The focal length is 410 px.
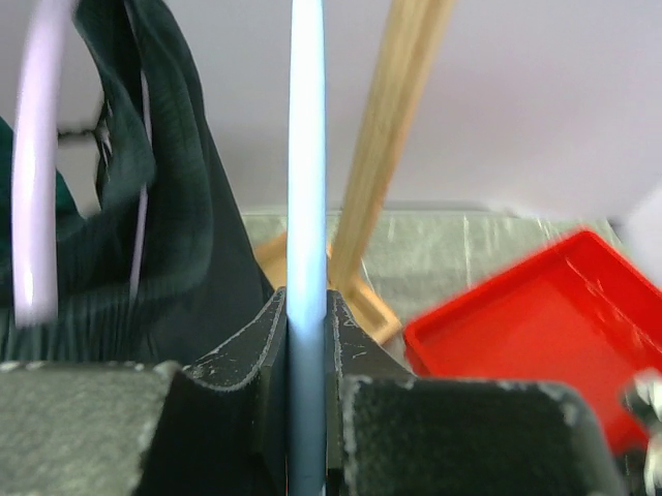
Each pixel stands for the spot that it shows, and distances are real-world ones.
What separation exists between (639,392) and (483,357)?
12.38 inches

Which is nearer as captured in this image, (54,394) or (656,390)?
(54,394)

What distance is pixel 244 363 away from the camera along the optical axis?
3.14 inches

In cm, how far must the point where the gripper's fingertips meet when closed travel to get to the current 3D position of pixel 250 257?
39.0

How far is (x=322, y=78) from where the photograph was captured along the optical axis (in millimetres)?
129

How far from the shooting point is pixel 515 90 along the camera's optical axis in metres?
0.60

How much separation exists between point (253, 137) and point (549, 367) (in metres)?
0.59

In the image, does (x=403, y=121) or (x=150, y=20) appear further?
(x=403, y=121)

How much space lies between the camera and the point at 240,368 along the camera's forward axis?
0.08 meters

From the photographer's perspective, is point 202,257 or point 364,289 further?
point 364,289

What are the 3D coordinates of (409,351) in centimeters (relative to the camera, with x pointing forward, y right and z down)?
(58.7, 11.5, 14.7)

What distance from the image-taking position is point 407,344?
563 mm

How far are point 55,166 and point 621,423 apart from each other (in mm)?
749

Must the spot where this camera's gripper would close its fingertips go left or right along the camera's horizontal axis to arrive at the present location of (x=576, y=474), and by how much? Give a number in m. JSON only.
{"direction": "right", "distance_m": 0.024}

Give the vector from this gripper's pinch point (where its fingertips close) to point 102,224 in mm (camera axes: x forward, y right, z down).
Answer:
(32, -97, -29)

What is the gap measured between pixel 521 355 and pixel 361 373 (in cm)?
65.3

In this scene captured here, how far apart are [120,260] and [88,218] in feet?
0.15

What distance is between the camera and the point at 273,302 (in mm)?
125

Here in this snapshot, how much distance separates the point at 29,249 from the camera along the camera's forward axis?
12.3 cm

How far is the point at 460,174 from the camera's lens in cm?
74.3

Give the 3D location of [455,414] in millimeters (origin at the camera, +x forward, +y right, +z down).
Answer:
(32, 10, 13)

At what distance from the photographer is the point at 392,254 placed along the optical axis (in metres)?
0.73

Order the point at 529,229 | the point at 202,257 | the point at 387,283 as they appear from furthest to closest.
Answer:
1. the point at 529,229
2. the point at 387,283
3. the point at 202,257

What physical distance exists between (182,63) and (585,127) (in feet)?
2.12

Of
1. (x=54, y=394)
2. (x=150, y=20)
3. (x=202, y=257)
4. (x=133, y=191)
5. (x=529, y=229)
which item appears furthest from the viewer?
(x=529, y=229)

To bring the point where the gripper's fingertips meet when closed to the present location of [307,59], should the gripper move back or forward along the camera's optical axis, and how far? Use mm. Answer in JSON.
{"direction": "back", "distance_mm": 20}

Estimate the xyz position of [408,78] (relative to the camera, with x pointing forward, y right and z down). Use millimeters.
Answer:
(343, 67, -147)
